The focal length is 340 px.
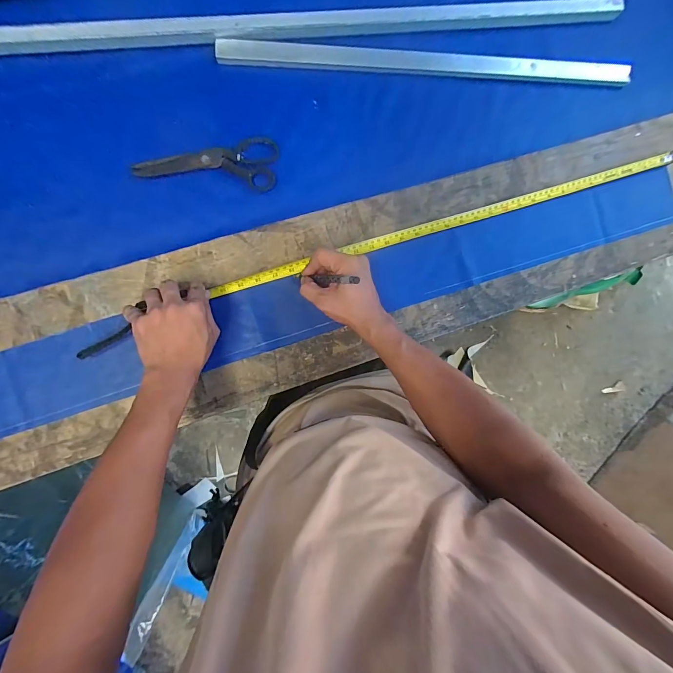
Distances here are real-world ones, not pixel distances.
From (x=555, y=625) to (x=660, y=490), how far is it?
1626mm

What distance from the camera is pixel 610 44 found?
0.556 metres

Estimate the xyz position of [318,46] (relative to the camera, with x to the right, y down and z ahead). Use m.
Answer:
(-0.027, -0.423, 0.492)

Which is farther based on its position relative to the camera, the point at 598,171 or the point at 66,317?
the point at 598,171

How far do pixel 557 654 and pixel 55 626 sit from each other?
30.3 centimetres

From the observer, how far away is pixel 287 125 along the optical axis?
498mm

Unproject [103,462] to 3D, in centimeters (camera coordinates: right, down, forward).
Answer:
(-21.7, 11.7, 31.4)

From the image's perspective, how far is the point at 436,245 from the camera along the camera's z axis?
53.0 centimetres

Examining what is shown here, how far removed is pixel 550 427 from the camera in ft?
4.828

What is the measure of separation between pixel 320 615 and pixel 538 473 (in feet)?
0.717

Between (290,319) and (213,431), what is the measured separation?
1.012 metres

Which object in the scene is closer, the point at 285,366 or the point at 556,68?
the point at 285,366

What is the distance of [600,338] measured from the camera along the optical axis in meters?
1.510

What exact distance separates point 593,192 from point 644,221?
101mm

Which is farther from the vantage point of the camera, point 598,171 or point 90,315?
point 598,171

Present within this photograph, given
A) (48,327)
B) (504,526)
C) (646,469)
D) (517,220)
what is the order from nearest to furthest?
1. (504,526)
2. (48,327)
3. (517,220)
4. (646,469)

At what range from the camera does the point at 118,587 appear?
26.1cm

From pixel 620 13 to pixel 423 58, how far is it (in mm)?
345

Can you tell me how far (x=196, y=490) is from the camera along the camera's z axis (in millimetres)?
1327

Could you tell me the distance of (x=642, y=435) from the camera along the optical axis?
56.26 inches

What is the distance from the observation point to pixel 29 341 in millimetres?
452

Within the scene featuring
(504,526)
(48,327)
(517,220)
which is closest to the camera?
(504,526)

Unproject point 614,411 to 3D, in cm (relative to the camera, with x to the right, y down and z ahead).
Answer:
(123.5, 33.3, 150.0)
